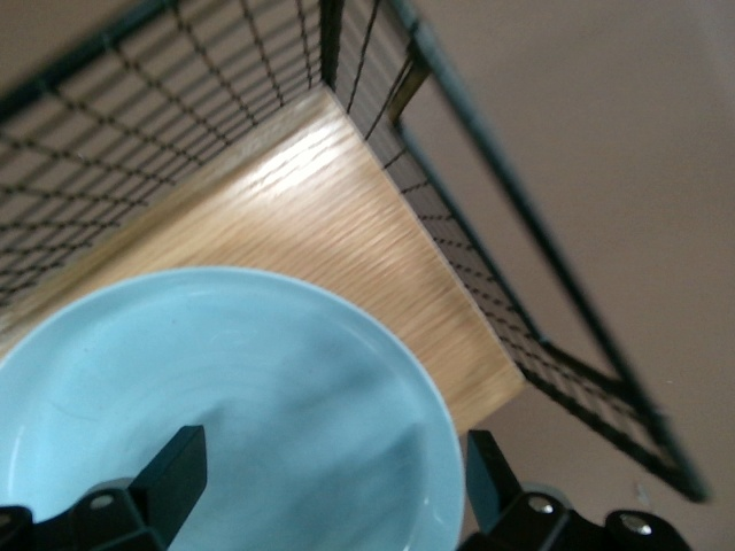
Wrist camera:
- Would the tool's pointing direction hit within 4 cm of the wooden board at pixel (296, 201)? (yes/no)
- No.
- Would the tool's pointing direction hit within 2 cm of the plate at pixel (333, 450)? (yes/no)
- Yes.
- What is the remaining forward travel for the fingers to reach the wooden board at pixel (296, 201)?
- 2.1 cm.
